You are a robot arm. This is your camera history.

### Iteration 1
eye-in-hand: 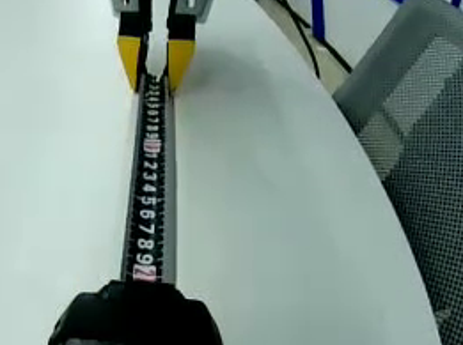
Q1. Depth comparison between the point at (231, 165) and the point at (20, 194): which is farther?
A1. point at (231, 165)


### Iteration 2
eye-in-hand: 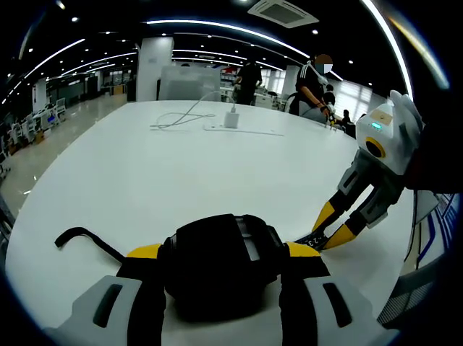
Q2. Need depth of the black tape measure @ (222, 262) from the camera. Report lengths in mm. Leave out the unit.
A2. 69

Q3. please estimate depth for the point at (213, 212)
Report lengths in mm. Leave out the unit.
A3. 196

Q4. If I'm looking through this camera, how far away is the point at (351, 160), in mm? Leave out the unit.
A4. 504

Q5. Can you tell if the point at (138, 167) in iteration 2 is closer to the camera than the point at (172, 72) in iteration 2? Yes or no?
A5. Yes

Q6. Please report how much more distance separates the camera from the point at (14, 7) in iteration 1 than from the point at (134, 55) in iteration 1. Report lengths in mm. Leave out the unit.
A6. 222

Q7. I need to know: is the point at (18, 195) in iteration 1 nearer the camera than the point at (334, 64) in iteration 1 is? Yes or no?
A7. Yes

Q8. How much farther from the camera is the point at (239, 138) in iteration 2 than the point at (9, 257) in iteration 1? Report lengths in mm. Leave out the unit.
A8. 257

